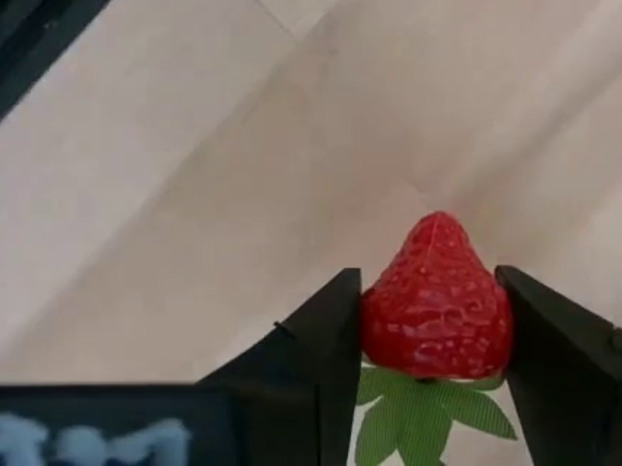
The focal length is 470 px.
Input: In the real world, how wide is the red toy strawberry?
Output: about 2.7 centimeters
